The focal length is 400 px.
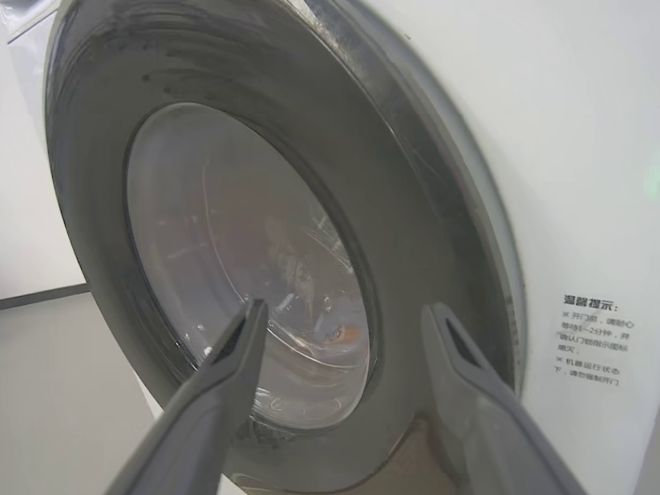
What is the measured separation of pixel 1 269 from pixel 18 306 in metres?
0.148

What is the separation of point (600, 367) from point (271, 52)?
0.218m

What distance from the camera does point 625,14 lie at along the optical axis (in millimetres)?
135

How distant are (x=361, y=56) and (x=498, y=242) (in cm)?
9.9

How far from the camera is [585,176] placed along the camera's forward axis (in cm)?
16.1

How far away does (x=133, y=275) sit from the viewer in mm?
412

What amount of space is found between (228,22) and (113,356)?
109.1 cm

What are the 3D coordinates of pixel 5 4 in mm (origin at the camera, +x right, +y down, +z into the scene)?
(-308, -231, 359)

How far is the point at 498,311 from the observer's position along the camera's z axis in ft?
0.562

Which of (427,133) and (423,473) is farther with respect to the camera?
(423,473)

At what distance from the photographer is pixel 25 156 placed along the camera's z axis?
1338 millimetres

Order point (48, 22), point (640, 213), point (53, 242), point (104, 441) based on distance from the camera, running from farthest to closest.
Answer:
point (53, 242), point (104, 441), point (48, 22), point (640, 213)

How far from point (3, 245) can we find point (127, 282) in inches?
55.66

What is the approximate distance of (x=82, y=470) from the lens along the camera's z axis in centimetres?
70.7

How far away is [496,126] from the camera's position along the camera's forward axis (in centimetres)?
17.3

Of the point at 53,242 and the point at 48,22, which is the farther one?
the point at 53,242

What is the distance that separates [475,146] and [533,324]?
94 millimetres

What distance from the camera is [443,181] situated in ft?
0.528

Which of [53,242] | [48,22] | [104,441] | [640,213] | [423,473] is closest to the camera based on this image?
[640,213]

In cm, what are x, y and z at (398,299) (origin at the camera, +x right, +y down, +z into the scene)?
(3.5, 2.7, 20.1)

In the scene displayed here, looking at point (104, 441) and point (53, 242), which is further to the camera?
point (53, 242)

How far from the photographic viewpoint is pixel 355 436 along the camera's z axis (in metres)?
0.270

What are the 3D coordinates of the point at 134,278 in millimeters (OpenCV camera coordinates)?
(-205, 33, 413)
